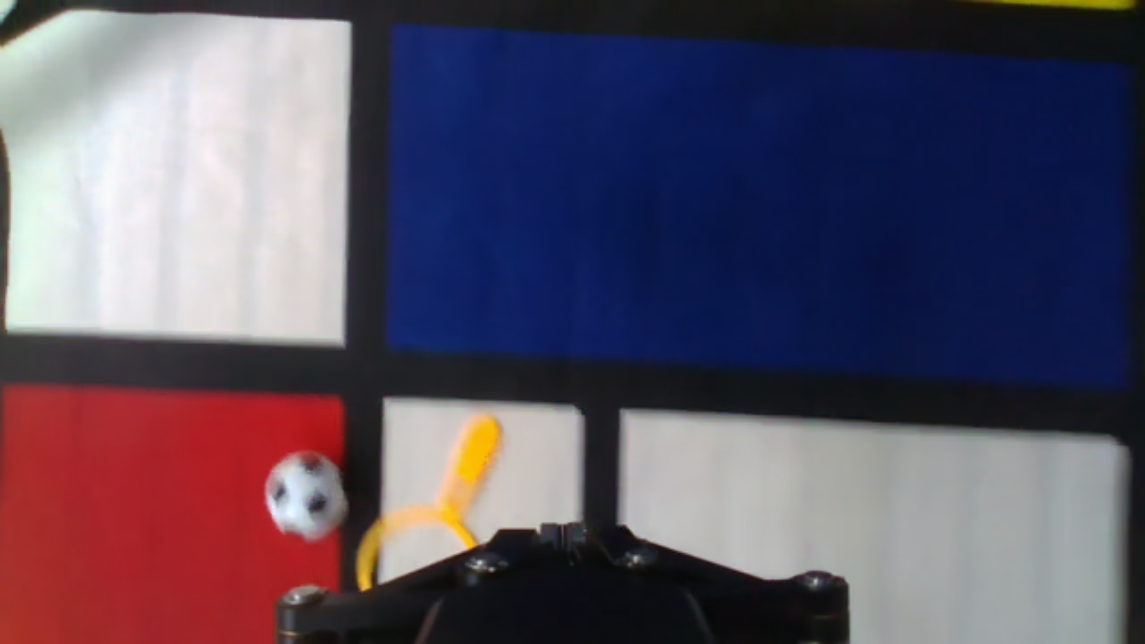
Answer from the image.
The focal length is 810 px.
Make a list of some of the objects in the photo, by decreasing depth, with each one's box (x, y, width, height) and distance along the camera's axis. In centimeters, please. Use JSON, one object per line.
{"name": "yellow plastic ring wand", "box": [356, 417, 145, 173], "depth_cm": 37.0}
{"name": "small soccer ball", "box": [265, 453, 82, 89], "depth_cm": 34.6}

